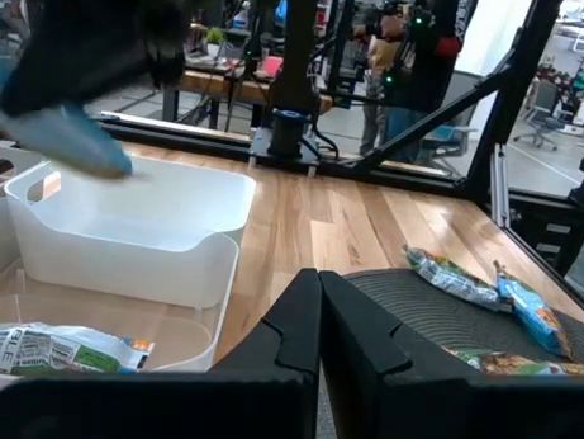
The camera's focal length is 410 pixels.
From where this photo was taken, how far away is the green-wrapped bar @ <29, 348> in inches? approximately 9.7 in
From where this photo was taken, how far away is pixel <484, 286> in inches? approximately 16.9 in
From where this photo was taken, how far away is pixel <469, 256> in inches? approximately 20.6 in
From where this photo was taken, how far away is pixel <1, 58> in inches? approximately 7.8 in
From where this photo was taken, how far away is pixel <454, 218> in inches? approximately 24.7 in
